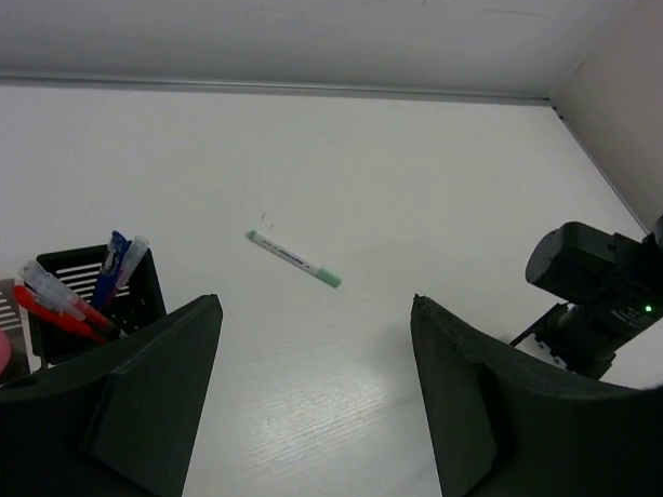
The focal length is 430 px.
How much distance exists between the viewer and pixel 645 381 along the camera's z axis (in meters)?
0.608

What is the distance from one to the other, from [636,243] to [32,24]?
0.702 metres

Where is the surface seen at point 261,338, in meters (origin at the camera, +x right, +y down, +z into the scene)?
(-0.074, 0.095, 0.443)

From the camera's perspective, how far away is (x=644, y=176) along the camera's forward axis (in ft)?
2.941

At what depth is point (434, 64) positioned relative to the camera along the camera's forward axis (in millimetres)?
810

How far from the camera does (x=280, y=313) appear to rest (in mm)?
465

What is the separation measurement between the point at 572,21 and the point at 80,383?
3.440ft

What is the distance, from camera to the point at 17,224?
0.416 metres

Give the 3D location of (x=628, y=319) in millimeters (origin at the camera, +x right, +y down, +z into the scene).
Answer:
(263, 63, 371)

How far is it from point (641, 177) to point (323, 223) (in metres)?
0.766

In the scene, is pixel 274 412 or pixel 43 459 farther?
pixel 274 412

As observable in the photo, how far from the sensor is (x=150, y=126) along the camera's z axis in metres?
0.535

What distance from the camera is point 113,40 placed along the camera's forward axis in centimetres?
55.8

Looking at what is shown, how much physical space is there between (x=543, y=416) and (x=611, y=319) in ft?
1.300

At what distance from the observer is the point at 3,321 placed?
1.099ft

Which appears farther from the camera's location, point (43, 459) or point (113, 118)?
point (113, 118)

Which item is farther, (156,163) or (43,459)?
(156,163)

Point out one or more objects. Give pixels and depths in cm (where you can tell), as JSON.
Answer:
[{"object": "black mesh holder", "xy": [144, 306]}, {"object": "green-capped pen", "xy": [294, 258], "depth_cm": 50.4}]
